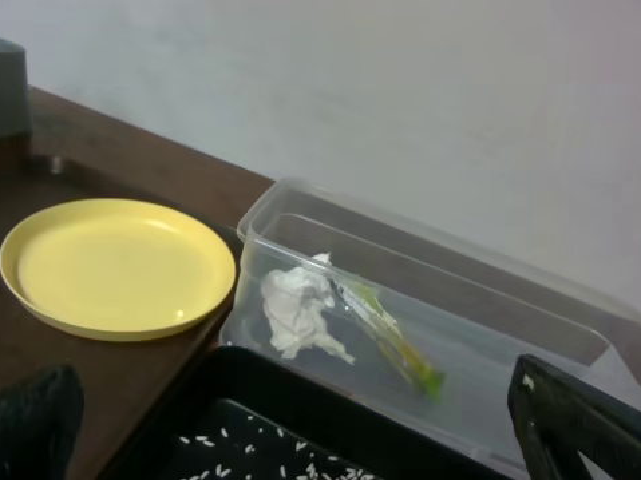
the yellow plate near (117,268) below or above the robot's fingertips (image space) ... above
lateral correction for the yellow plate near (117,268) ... left
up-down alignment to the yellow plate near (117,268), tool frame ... down 10.7 centimeters
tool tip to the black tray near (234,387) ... 20.7 centimeters
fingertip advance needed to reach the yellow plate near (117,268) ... 25.5 centimeters
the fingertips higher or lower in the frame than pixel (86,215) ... lower
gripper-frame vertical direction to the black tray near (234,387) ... down
